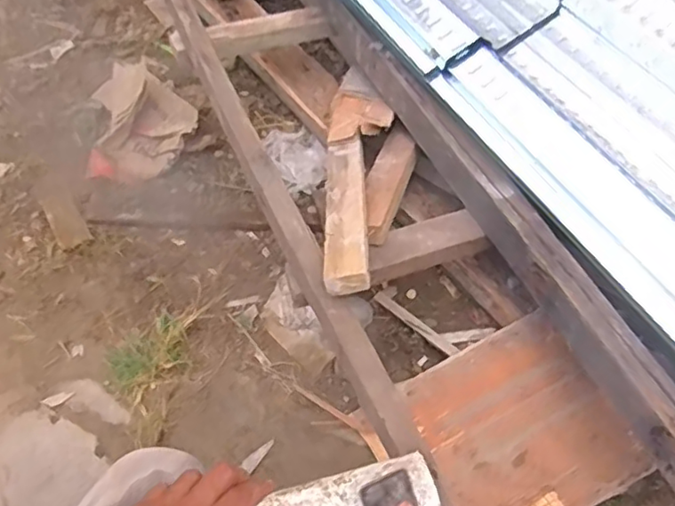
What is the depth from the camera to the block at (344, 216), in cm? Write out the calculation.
Edges: (341, 142), (349, 294)
True span parallel to the image plane ≈ 22.7 cm
Apparent span = √((349 - 341)² + (294 - 142)²) = 152 px
Focal length ≈ 600 px
Depth = focal length × true span / apparent span = 600 × 22.7 / 152 = 89.6 cm
